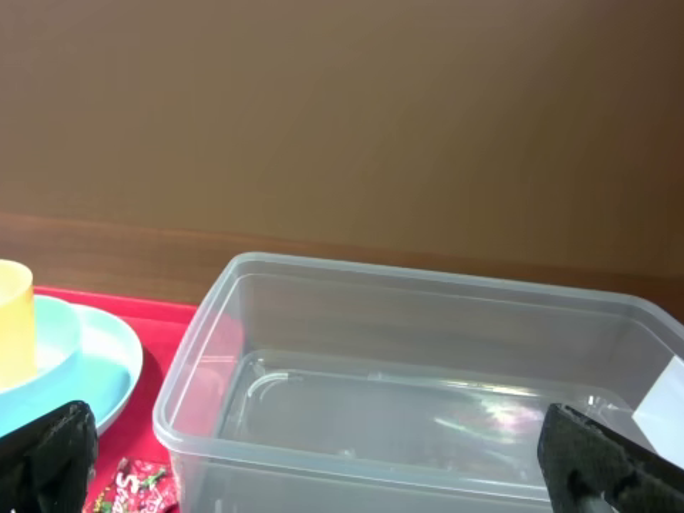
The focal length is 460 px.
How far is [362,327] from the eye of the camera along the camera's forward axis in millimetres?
362

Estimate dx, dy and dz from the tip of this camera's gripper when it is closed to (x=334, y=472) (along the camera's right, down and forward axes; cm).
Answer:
(0.2, 5.3, 9.3)

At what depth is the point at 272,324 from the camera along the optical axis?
1.185 ft

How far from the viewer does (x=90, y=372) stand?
34.5 cm

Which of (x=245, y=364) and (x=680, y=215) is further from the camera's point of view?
(x=680, y=215)

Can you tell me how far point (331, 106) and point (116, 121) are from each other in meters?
0.265

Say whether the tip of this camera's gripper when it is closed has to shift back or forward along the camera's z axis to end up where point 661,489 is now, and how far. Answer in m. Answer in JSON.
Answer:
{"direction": "back", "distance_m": 0.030}

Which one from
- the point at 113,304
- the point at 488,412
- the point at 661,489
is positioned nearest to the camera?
the point at 661,489

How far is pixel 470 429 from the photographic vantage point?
1.134ft

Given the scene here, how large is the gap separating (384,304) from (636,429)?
7.84 inches

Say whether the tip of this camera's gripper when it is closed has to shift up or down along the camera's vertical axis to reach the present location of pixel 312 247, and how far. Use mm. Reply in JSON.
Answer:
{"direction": "up", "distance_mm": 47}

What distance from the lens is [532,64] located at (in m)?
0.531

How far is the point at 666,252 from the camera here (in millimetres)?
636

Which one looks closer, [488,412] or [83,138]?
[488,412]

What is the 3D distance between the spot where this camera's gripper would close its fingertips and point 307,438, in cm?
24.6

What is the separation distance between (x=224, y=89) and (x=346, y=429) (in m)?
0.407

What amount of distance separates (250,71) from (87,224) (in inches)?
11.63

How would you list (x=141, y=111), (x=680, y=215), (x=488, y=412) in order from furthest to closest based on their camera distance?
(x=680, y=215) → (x=141, y=111) → (x=488, y=412)

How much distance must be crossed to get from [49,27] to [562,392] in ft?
2.104

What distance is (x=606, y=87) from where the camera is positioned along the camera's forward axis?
1.780ft

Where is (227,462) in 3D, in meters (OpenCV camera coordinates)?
(-0.047, 0.085, 0.188)

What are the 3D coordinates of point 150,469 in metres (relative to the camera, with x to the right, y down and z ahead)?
(-0.115, 0.128, 0.270)

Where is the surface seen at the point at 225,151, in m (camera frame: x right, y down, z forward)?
(-0.145, -0.131, 0.570)

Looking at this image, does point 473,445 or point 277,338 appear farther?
point 277,338

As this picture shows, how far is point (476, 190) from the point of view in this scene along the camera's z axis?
596 mm

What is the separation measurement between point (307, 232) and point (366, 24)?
26.0cm

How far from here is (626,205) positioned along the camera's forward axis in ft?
1.993
